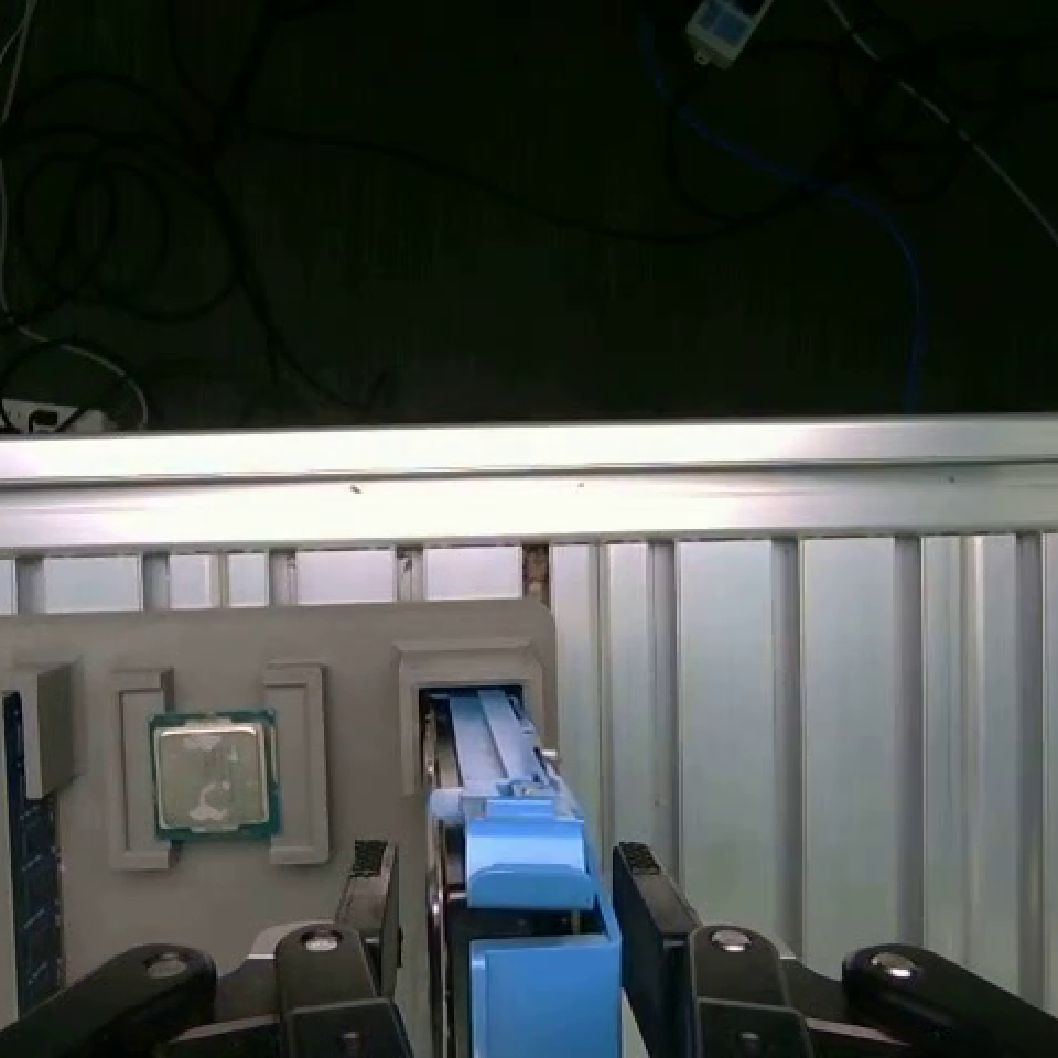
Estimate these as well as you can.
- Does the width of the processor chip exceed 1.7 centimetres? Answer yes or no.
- yes
